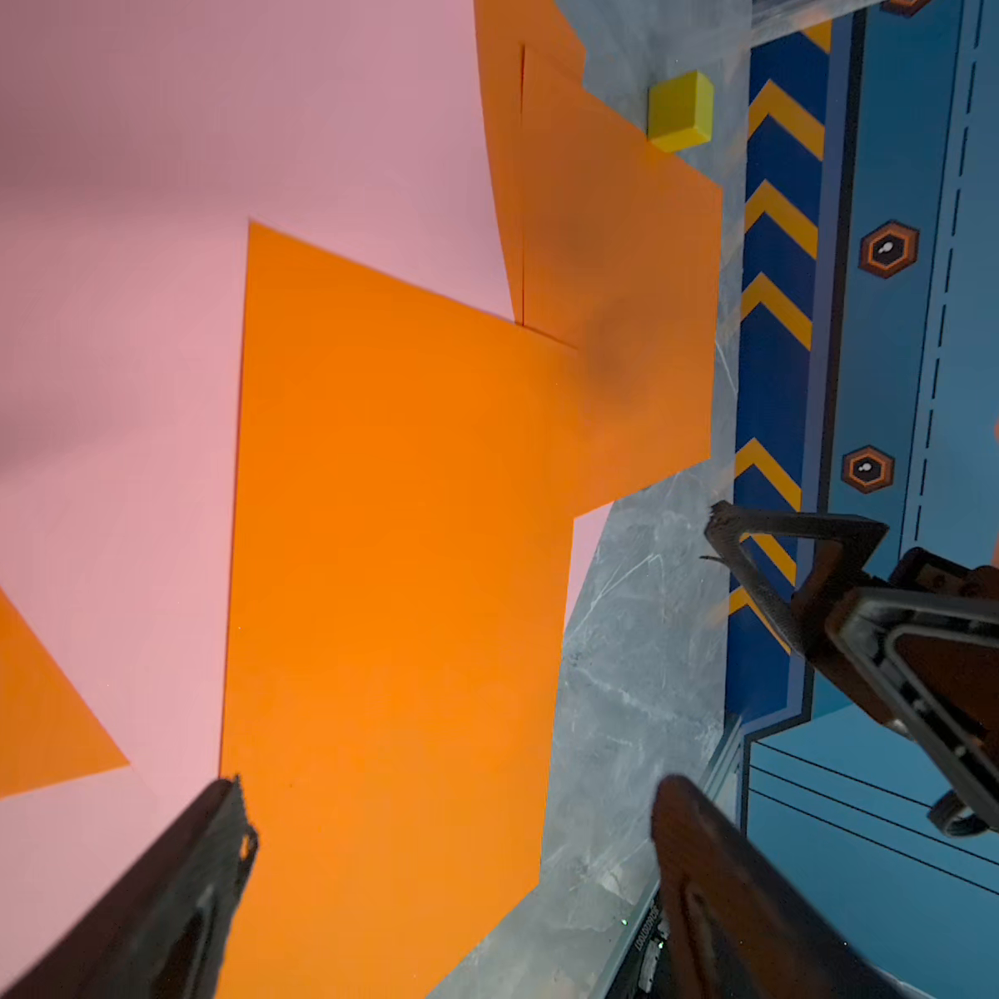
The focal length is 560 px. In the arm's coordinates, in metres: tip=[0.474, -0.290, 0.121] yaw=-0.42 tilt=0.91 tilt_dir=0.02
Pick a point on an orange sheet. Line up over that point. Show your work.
Orange sheet: pixel (401, 529)
Going straight down, the gripper lands at: (187, 650)
Offset right in the picture ~ 0.084 m
Offset up in the picture ~ 0.020 m
Picture right, in the arm's axes = (cos(yaw), sin(yaw)) = (cos(-0.42), sin(-0.42)) = (0.913, -0.408)
Picture up, in the arm's axes = (-sin(yaw), cos(yaw)) = (0.408, 0.913)
Move = offset right * picture right + offset up * picture up = 0.084 * (0.913, -0.408) + 0.020 * (0.408, 0.913) = (0.085, -0.016) m
Goal = tip + move = (0.474, -0.290) + (0.085, -0.016) = (0.559, -0.306) m
Distance to move = sqrt(0.085**2 + (-0.016)**2) = 0.086 m
Lined up already (within 0.02 m)? 0.086 >= 0.02, so no
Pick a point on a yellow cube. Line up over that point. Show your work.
Yellow cube: pixel (679, 98)
Going straight down, the gripper lands at: (187, 650)
Offset right in the picture ~ 0.293 m
Offset up in the picture ~ 0.237 m
Picture right, in the arm's axes = (cos(yaw), sin(yaw)) = (cos(-0.42), sin(-0.42)) = (0.913, -0.408)
Picture up, in the arm's axes = (-sin(yaw), cos(yaw)) = (0.408, 0.913)
Move = offset right * picture right + offset up * picture up = 0.293 * (0.913, -0.408) + 0.237 * (0.408, 0.913) = (0.364, 0.097) m
Goal = tip + move = (0.474, -0.290) + (0.364, 0.097) = (0.838, -0.193) m
Distance to move = sqrt(0.364**2 + 0.097**2) = 0.377 m
Lined up already (within 0.02 m)? 0.377 >= 0.02, so no
